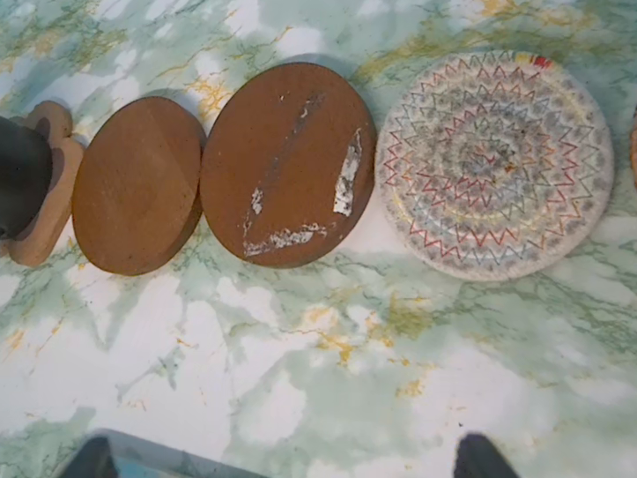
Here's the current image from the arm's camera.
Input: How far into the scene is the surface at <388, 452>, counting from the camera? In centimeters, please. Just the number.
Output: 28.2
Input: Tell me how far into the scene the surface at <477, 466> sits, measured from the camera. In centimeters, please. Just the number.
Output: 9.2
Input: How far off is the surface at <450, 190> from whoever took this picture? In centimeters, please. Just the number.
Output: 28.1
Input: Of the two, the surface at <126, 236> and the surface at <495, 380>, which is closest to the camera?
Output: surface at <495, 380>
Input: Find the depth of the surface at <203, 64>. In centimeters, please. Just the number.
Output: 37.8
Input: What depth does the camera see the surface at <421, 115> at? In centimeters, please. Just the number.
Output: 29.4
